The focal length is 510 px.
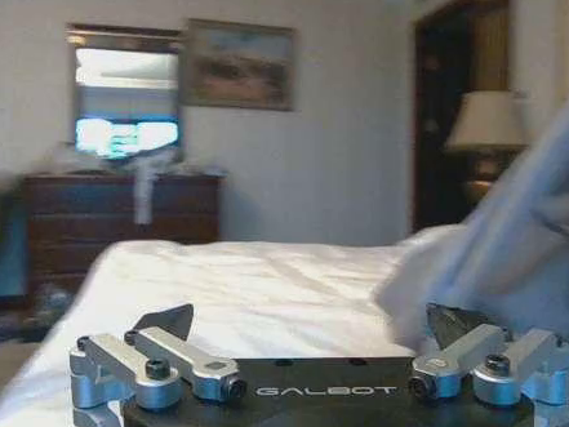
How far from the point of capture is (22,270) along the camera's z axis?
2933 millimetres

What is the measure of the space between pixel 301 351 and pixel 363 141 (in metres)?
3.409

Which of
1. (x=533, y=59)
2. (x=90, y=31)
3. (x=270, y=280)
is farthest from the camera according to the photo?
(x=90, y=31)

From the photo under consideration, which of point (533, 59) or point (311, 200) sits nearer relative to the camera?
point (533, 59)

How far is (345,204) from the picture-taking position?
12.855ft

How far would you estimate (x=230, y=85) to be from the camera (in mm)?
3643

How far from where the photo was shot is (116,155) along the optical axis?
313.3 centimetres

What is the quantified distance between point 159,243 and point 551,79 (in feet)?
7.081

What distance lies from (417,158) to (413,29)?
1010 mm

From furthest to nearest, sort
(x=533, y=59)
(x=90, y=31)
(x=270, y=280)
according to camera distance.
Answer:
(x=90, y=31), (x=533, y=59), (x=270, y=280)

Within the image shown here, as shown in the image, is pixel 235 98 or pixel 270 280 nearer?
pixel 270 280

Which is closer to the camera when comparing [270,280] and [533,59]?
[270,280]

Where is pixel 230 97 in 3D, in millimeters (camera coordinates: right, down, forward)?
(-393, -840, 3648)

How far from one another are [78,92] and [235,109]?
3.511 ft

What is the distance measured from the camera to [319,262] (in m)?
1.386

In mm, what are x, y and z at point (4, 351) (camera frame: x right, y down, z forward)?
(-1389, 685, 2520)

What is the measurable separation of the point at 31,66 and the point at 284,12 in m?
1.798

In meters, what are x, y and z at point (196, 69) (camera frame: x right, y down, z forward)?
(-0.624, -1.027, 3.573)

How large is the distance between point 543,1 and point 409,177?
1619 millimetres

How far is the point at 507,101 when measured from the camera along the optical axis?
8.665 feet

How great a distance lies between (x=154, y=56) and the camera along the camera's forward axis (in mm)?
3459

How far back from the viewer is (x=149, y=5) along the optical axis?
3471 millimetres

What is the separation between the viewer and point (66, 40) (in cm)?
334.7
